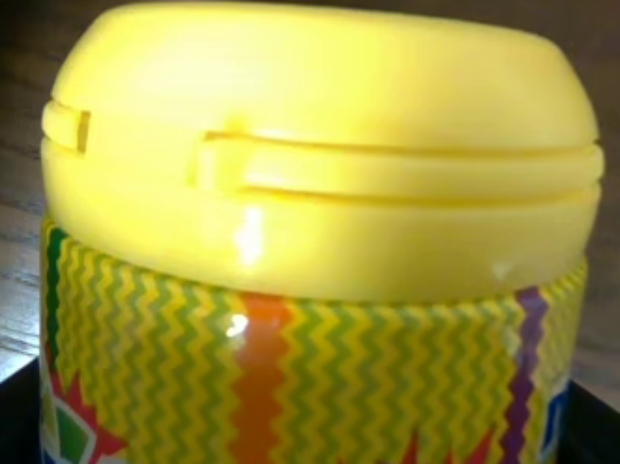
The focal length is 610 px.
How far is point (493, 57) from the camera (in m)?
0.061
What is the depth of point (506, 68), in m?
0.061
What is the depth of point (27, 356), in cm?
10.9
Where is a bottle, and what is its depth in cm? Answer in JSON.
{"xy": [323, 167], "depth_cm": 5.5}
